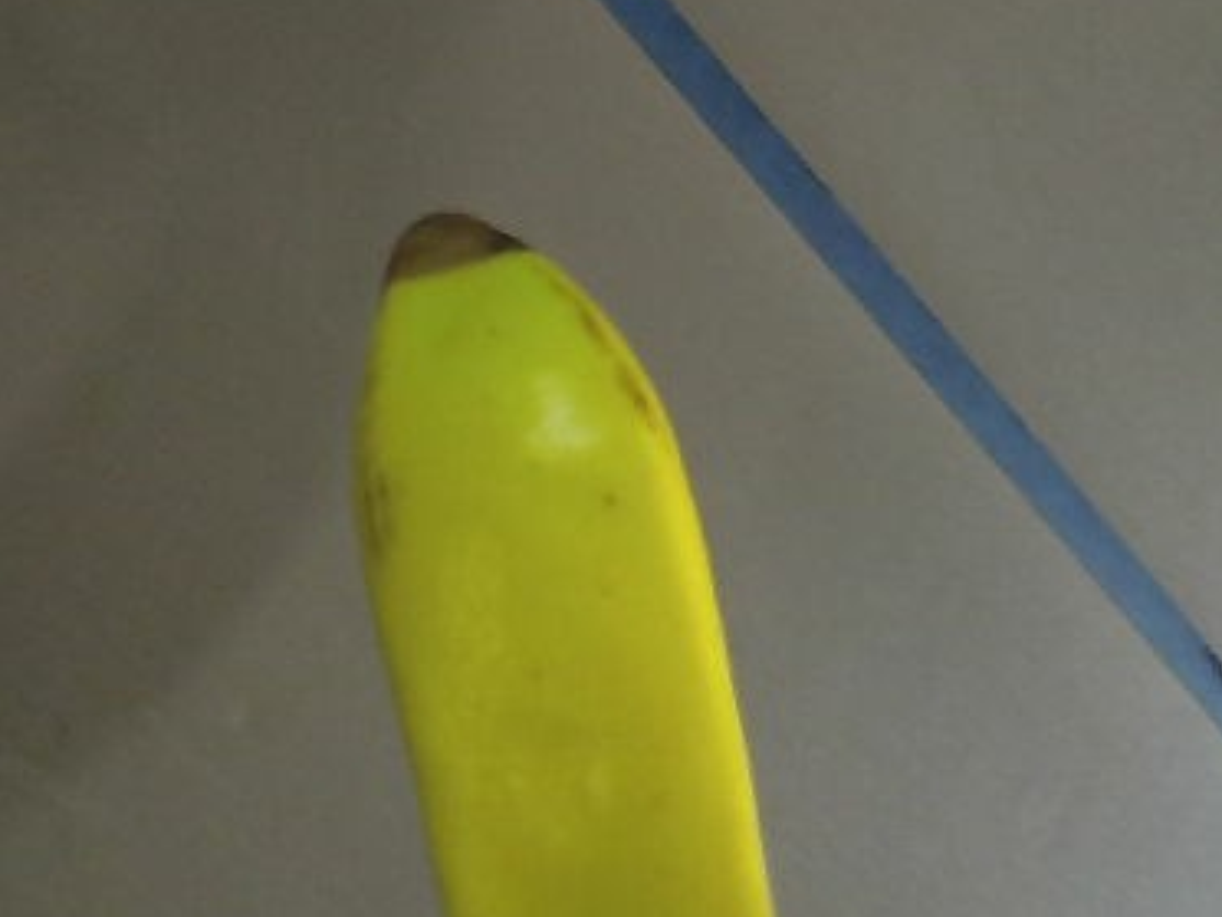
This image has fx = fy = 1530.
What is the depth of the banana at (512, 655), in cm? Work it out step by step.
True span ≈ 3.2 cm
Edges: (393, 679), (718, 614)
Apparent span = sqrt((718 - 393)^2 + (679 - 614)^2) = 331 px
Depth = focal length * true span / apparent span = 1530 * 3.2 / 331 = 14.8 cm
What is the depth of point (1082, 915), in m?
0.315
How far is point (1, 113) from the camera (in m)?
0.239
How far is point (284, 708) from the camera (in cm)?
25.9
